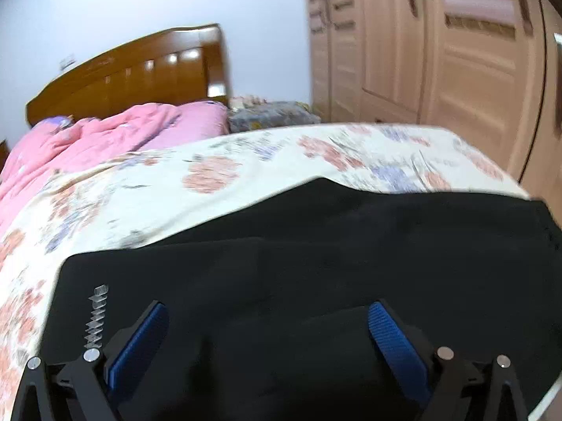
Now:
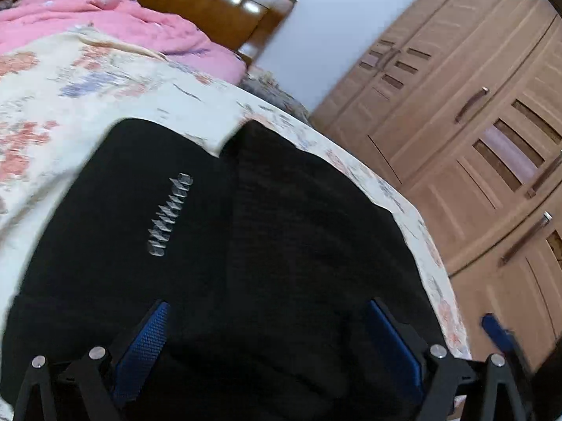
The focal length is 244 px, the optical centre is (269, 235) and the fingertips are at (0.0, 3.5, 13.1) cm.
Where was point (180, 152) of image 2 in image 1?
[98, 267]
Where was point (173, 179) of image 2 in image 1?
[91, 297]
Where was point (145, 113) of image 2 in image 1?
[99, 234]
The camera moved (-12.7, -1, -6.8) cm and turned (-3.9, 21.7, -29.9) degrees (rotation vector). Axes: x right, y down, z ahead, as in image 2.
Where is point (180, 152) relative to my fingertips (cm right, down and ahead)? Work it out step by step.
Same point in image 1: (98, 267)
Lens distortion: too large to triangulate
Depth by eye ≈ 17.1 cm
Right of the camera ≈ -6.9 cm
Down from the camera ≈ -6.5 cm
Offset = (right, down, depth) - fingertips = (-6.9, -6.5, 17.1) - (0.0, 3.5, 13.1) = (-6.9, -10.0, 4.0) cm
Between the fingers? no
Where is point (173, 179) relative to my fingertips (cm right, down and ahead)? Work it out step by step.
Same point in image 1: (91, 297)
Lens distortion: too large to triangulate
Depth by eye ≈ 15.9 cm
Right of the camera ≈ -6.8 cm
Down from the camera ≈ -4.0 cm
Offset = (right, down, depth) - fingertips = (-6.8, -4.0, 15.9) - (0.0, 3.5, 13.1) = (-6.8, -7.5, 2.8) cm
Between the fingers? no
